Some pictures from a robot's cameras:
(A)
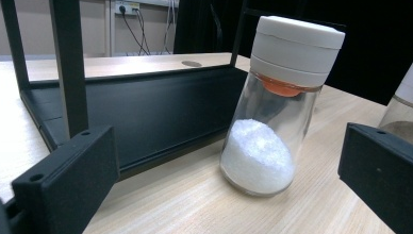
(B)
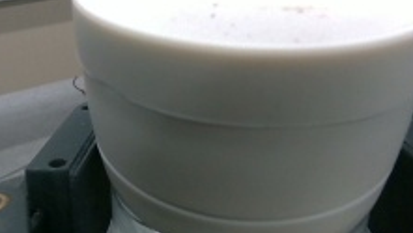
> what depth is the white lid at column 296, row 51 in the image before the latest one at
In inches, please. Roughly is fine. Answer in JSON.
{"result_in": 6}
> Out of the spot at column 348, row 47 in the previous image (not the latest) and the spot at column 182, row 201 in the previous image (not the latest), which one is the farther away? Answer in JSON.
{"result": "spot at column 348, row 47 in the previous image (not the latest)"}
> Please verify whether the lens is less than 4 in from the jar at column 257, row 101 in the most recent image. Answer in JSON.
{"result": true}
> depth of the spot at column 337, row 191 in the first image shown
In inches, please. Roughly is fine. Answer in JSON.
{"result_in": 10}
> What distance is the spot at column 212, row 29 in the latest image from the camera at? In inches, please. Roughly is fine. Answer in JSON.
{"result_in": 2}
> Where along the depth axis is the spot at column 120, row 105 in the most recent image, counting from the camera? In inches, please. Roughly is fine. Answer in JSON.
{"result_in": 2}
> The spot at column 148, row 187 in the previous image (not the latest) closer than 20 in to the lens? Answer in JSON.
{"result": true}
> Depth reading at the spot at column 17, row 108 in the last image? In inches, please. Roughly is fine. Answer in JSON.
{"result_in": 82}
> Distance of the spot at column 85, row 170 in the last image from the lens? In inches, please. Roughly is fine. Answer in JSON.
{"result_in": 3}
